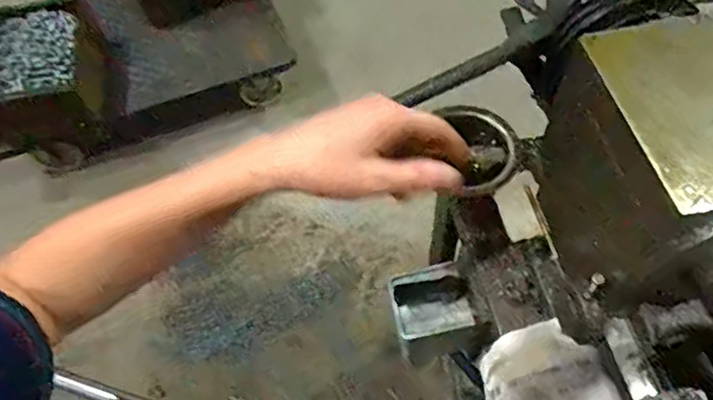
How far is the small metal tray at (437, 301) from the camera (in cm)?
71.2
